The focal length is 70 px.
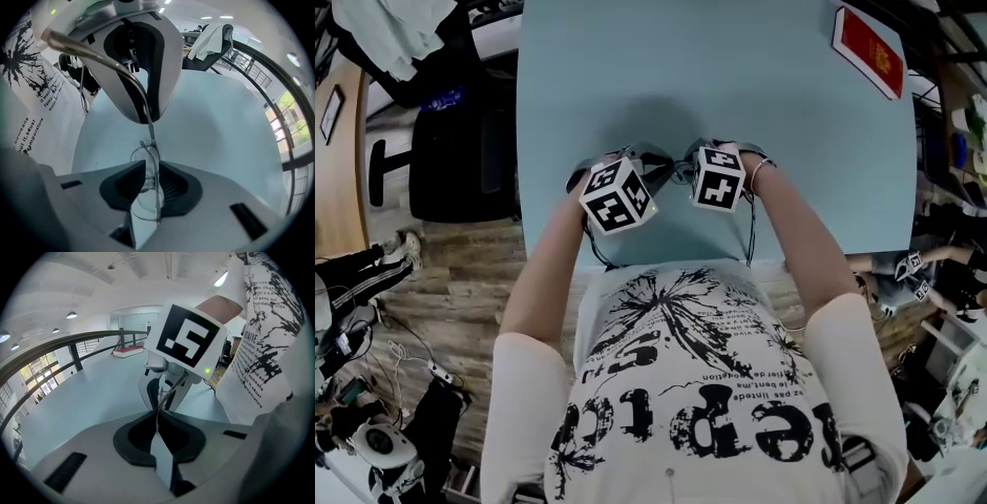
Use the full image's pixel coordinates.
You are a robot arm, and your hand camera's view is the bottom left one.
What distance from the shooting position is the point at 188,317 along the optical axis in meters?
0.075

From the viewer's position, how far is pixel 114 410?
192 millimetres

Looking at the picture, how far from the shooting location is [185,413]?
0.196 meters

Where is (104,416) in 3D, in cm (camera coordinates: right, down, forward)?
(-14.8, 11.5, 17.0)

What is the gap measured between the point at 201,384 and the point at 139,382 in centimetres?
30.4

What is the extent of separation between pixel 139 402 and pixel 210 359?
21.7cm

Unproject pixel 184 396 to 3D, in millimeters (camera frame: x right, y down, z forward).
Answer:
(56, 41, 142)

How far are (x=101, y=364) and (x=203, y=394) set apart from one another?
698mm

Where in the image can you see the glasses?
(167, 394)

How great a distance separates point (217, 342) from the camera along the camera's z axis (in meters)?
0.075

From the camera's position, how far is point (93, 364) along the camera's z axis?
50.4 cm

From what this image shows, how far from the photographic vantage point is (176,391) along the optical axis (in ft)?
0.467

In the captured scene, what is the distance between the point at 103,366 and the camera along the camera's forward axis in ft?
1.536

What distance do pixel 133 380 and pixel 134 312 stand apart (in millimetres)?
6017

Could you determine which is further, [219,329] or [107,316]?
[107,316]

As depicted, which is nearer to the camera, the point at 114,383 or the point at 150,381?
the point at 150,381

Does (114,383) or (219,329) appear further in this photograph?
(114,383)

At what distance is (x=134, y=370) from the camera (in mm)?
422
